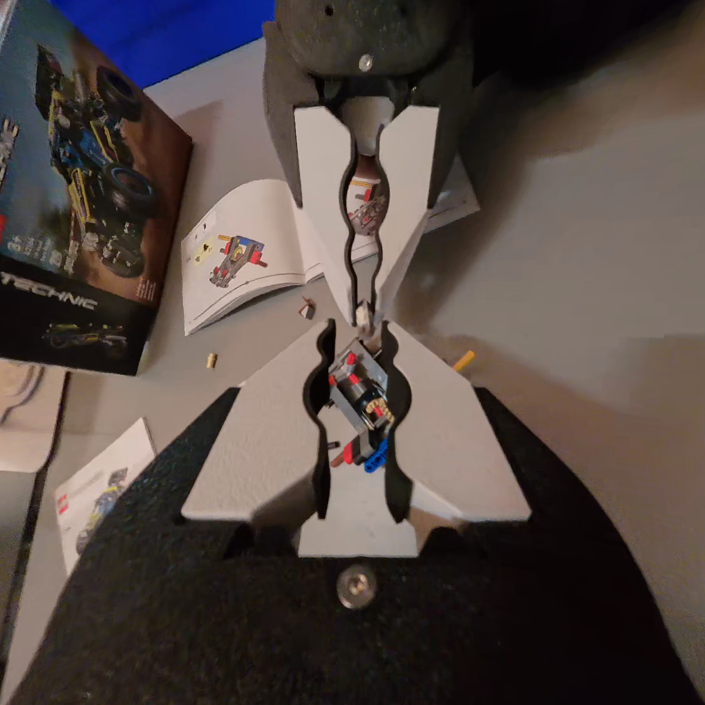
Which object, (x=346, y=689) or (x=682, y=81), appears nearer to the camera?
(x=346, y=689)

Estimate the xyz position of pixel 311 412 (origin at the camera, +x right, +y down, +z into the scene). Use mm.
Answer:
(-11, 16, 88)

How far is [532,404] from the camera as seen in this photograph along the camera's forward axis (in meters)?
0.184

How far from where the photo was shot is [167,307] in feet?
1.073

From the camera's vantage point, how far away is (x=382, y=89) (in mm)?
153

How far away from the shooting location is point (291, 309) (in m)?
0.267

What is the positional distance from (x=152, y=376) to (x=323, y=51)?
0.290m

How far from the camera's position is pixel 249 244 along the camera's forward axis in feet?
0.893

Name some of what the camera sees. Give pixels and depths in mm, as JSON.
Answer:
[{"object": "open instruction booklet", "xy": [239, 255], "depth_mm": 274}]

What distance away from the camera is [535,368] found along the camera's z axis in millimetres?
187

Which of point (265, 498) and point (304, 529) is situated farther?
point (304, 529)

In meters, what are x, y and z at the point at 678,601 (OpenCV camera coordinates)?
(0.146, 0.113, 0.143)

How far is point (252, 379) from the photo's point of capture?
0.329 feet

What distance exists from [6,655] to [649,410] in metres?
0.565

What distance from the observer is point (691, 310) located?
0.165 meters

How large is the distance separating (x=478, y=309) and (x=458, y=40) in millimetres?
128

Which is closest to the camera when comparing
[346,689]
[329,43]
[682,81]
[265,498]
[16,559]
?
[346,689]

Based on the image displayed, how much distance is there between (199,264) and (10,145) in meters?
0.133
